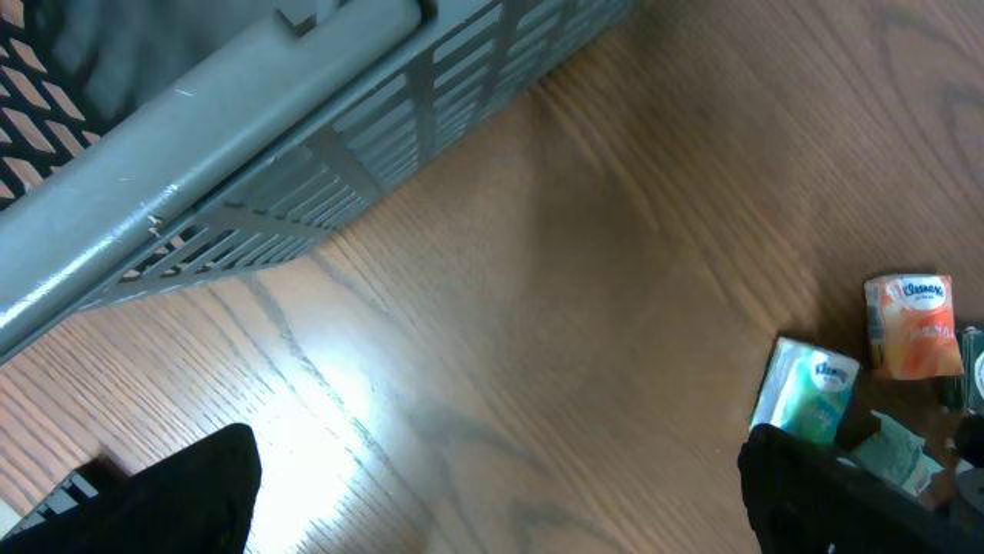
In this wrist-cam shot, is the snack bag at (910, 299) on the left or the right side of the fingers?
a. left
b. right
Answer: b
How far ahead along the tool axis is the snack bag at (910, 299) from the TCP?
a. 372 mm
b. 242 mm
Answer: b
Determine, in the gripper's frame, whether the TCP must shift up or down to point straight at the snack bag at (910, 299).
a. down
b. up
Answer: a
